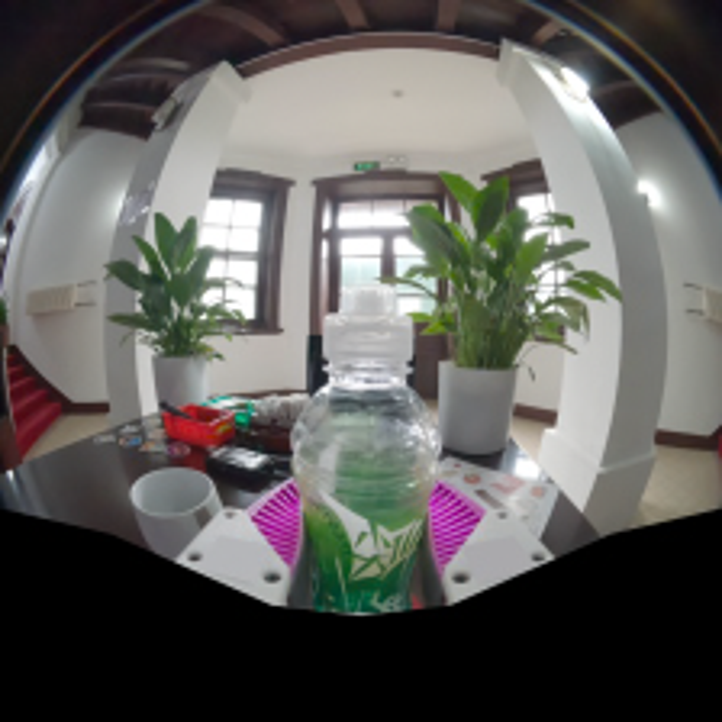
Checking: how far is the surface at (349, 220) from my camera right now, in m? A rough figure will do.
3.8 meters
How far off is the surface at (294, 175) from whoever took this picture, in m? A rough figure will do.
3.4 meters
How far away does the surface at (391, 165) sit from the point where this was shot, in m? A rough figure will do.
3.3 meters
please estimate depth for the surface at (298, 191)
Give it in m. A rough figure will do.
3.5 meters
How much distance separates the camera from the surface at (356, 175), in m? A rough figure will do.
3.3 meters
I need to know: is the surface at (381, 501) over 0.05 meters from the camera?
yes
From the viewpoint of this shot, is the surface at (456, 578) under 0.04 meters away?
no
